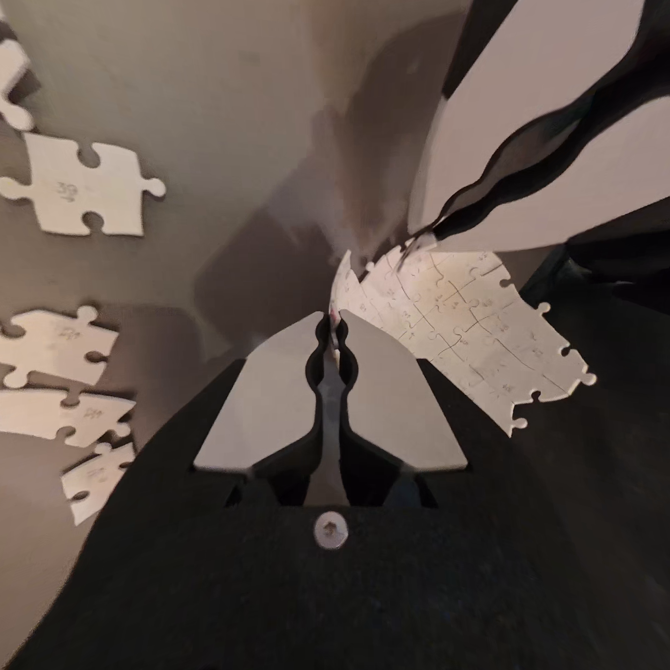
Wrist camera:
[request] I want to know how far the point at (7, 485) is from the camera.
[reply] About 4.3 inches.
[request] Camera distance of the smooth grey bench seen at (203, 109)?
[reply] About 4.0 inches.
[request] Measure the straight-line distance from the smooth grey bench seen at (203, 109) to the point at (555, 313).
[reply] About 14.9 inches.
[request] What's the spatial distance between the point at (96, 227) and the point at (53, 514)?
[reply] Somewhere around 4.9 inches.
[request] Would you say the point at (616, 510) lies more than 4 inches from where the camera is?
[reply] yep
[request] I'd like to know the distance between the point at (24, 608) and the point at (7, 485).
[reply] My estimate is 2.9 inches.
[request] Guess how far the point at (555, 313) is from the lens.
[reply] Somewhere near 12.8 inches.
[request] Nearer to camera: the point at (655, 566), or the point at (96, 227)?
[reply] Going with the point at (96, 227).
